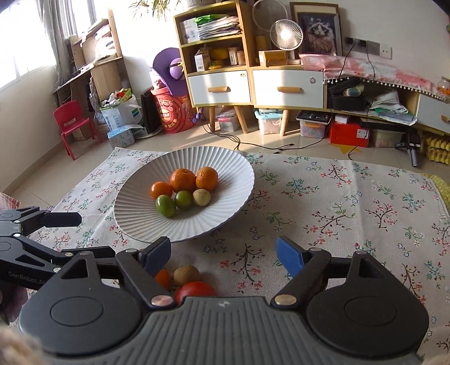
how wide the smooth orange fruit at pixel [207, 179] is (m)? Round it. About 0.03 metres.
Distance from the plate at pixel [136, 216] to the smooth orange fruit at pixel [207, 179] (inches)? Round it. Roughly 4 inches.
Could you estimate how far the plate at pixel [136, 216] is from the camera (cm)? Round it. About 28 centimetres.
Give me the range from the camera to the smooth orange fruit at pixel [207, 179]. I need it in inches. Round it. Approximately 12 inches.
